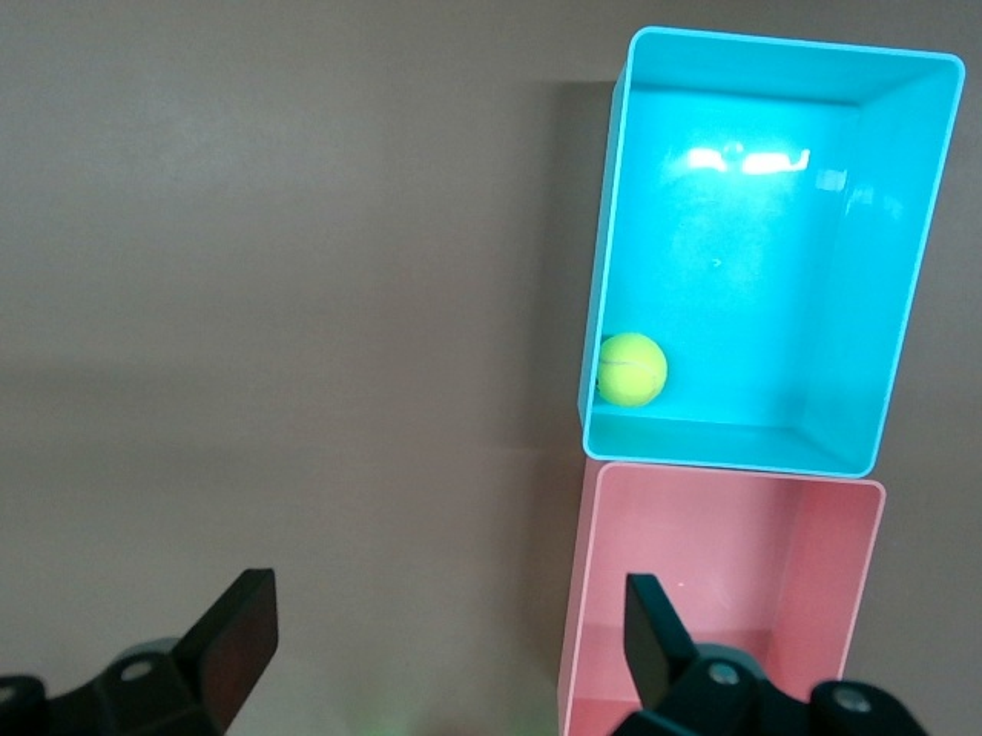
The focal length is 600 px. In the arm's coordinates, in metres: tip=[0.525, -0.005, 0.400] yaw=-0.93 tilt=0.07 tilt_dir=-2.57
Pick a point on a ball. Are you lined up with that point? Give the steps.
Ball: at (632, 371)
Going straight down, the gripper lands at: (481, 355)
Offset right in the picture ≈ 0.130 m
Offset up in the picture ≈ -0.005 m
Picture right, in the arm's axes = (cos(yaw), sin(yaw)) = (cos(-0.93), sin(-0.93)) = (0.598, -0.802)
Picture up, in the arm's axes = (-sin(yaw), cos(yaw)) = (0.802, 0.598)
Move = offset right × picture right + offset up × picture up = 0.130 × (0.598, -0.802) + (-0.005) × (0.802, 0.598) = (0.074, -0.107) m
New position = tip + move = (0.525, -0.005) + (0.074, -0.107) = (0.599, -0.112) m
Distance to move = √(0.074² + (-0.107)²) = 0.130 m
Lined up (within 0.02 m)? 0.130 ≥ 0.02, so no
